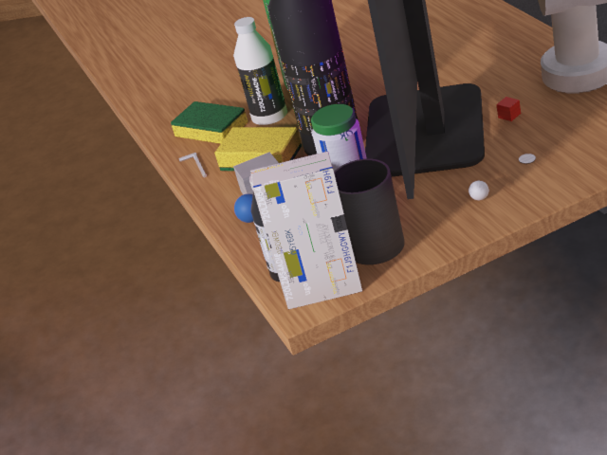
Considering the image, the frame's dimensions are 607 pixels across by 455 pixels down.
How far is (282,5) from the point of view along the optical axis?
1.54 meters

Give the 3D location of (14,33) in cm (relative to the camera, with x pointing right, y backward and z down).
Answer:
(-119.3, -474.0, -80.1)

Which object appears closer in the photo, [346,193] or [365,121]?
[346,193]

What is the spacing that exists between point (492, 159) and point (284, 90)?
434 millimetres

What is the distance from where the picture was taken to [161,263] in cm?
317.5

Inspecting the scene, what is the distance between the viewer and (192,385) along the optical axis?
2737 mm

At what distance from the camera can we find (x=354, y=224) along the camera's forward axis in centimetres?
141.5

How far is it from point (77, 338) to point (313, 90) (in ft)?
5.17

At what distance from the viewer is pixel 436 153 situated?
1.60m

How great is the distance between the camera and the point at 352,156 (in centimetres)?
148.4

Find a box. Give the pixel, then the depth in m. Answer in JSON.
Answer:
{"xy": [306, 229], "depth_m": 1.347}

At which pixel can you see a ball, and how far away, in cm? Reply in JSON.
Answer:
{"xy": [244, 208], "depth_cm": 155.7}

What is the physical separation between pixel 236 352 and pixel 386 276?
4.672 feet

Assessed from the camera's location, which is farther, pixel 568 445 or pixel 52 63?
pixel 52 63

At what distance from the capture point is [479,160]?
1576 millimetres

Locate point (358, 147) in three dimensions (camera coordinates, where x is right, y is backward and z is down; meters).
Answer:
(0.071, -1.485, -0.104)

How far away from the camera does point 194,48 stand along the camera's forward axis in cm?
207.4

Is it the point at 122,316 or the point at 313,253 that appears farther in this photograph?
the point at 122,316

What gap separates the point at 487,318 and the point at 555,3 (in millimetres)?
1225
